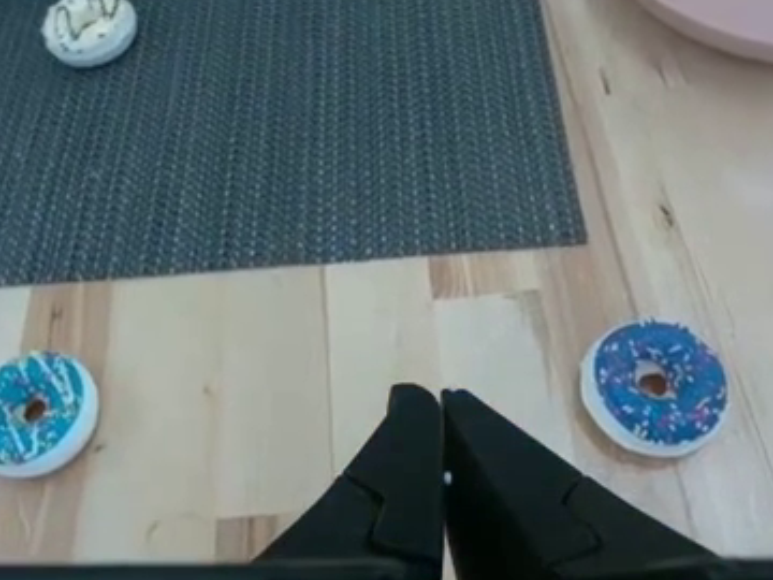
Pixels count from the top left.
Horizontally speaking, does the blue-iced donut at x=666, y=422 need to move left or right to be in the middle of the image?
left
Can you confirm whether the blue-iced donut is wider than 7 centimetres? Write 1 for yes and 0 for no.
0
